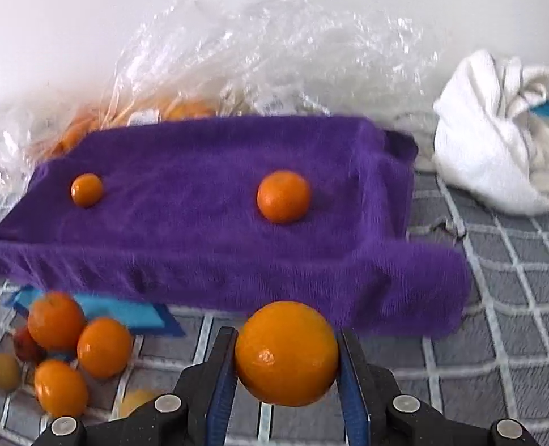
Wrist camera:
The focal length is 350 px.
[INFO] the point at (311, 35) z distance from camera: 37.5 centimetres
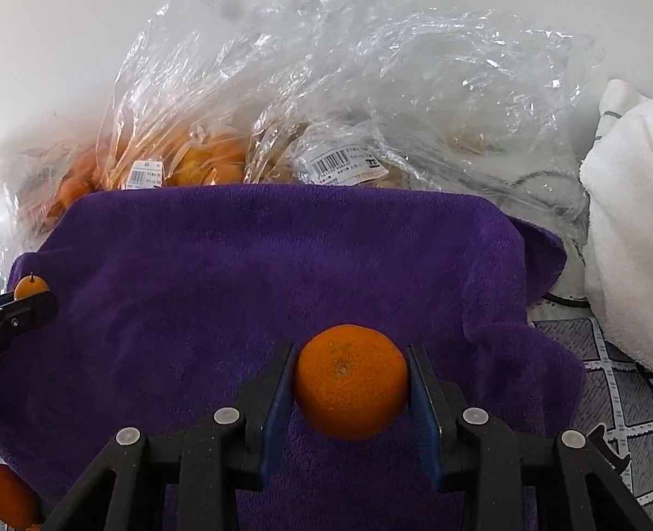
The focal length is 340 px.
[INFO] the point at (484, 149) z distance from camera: 22.9 centimetres
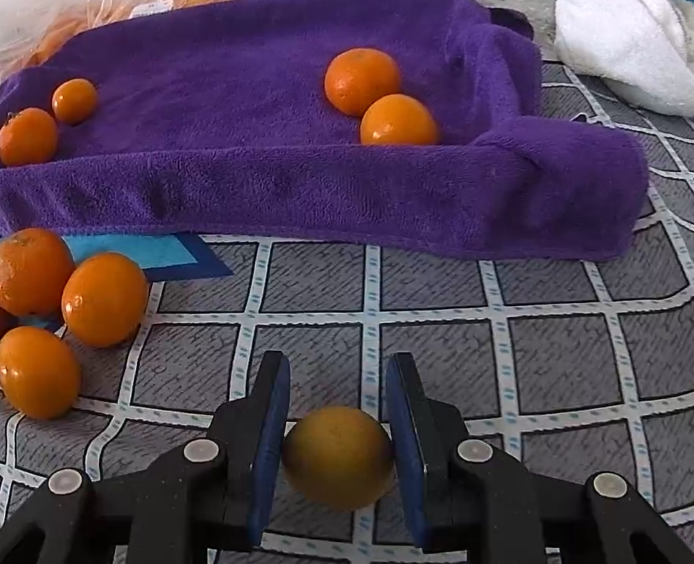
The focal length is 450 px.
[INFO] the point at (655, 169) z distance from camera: 18.4 centimetres
